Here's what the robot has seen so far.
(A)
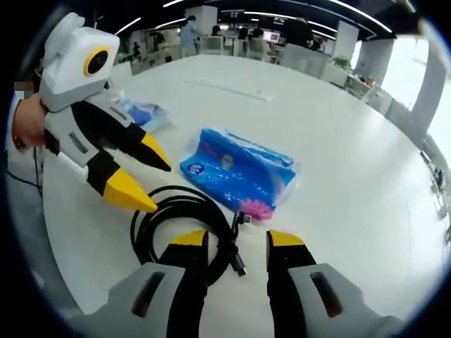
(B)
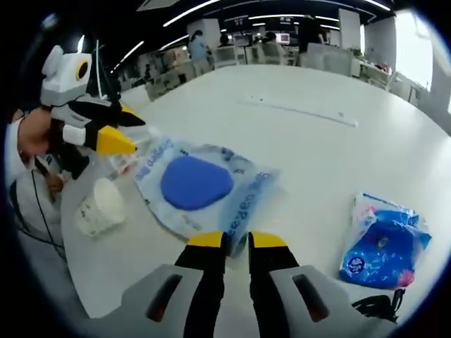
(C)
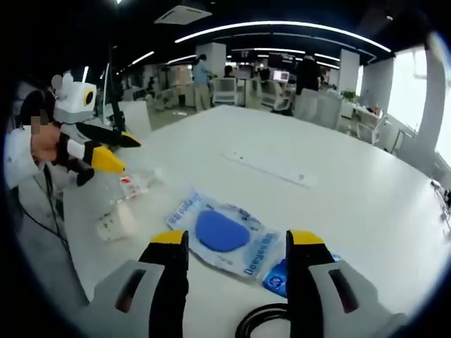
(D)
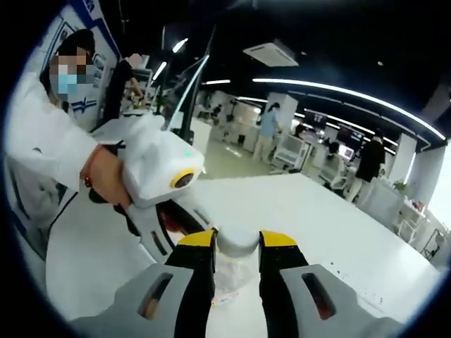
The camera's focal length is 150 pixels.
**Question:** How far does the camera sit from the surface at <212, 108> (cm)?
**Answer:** 492.1 centimetres

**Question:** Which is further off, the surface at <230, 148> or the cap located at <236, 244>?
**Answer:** the surface at <230, 148>

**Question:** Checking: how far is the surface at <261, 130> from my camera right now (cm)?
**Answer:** 352.2 centimetres

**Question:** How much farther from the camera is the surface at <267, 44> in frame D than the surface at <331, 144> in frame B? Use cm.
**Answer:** 188.4 centimetres

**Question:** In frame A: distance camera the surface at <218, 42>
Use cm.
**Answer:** 212.6 centimetres

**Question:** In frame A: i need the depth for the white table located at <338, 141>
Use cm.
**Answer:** 26.8 centimetres

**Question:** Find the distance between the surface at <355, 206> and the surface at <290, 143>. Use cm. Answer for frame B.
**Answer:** 13.6 centimetres

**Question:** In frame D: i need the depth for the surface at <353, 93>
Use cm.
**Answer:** 270.7 centimetres

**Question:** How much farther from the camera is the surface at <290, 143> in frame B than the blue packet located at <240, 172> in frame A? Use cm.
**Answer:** 3.3 centimetres

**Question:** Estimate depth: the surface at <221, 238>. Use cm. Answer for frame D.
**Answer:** 9.8 centimetres

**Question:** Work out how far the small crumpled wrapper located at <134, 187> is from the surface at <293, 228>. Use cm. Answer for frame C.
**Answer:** 38.3 centimetres

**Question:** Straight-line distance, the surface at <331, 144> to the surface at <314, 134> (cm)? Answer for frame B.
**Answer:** 3.4 centimetres

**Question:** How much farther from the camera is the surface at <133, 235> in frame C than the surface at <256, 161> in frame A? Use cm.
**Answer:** 6.0 centimetres

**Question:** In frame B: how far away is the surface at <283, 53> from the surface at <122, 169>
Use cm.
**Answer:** 276.8 centimetres

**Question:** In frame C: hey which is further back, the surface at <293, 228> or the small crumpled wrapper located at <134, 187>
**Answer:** the small crumpled wrapper located at <134, 187>

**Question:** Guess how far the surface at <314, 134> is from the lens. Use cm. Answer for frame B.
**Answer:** 22.5 centimetres

